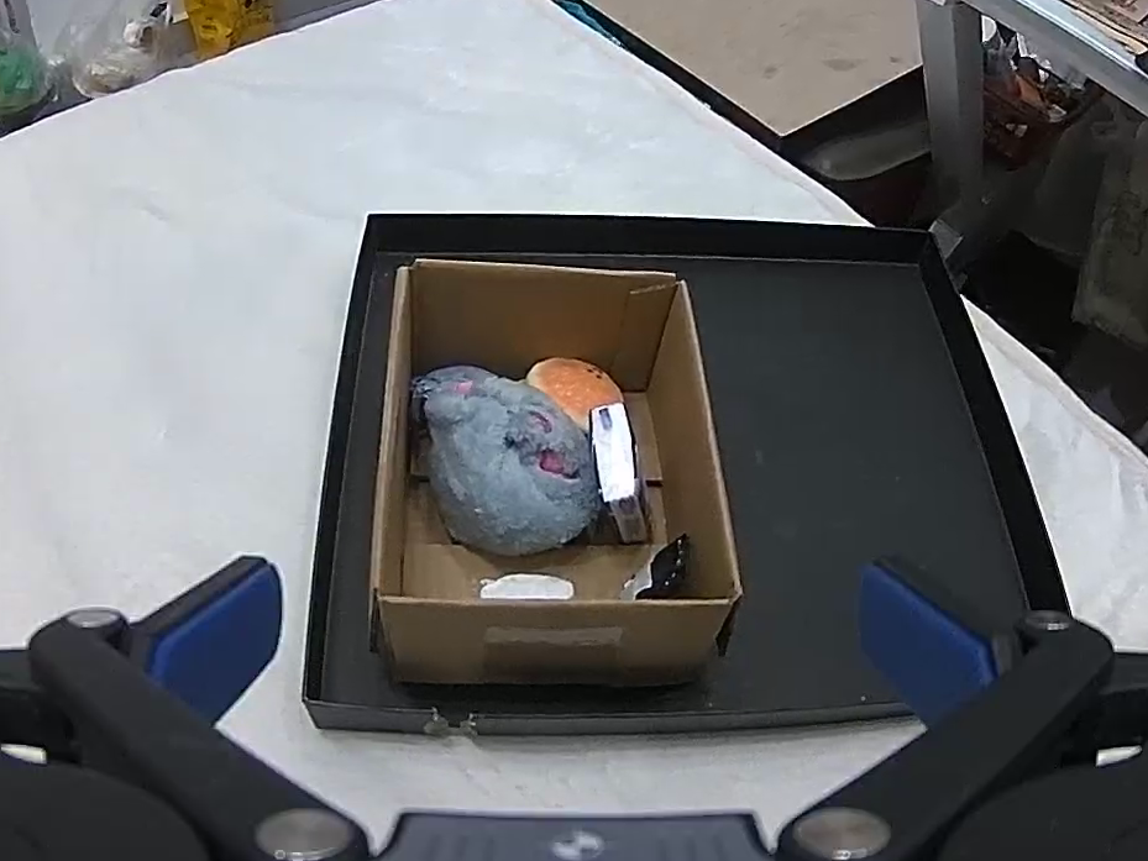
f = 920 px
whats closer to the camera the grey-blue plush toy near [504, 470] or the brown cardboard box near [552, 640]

The nearer one is the brown cardboard box.

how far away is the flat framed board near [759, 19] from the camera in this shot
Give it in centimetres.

The depth is 88.3 cm.

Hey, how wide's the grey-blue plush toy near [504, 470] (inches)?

That'd be about 3.4 in.

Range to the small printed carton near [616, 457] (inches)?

Roughly 16.5 in from the viewpoint.

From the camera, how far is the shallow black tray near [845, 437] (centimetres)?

It's about 53.3 cm away.

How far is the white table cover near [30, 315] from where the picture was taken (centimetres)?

Roughly 55.4 cm from the viewpoint.

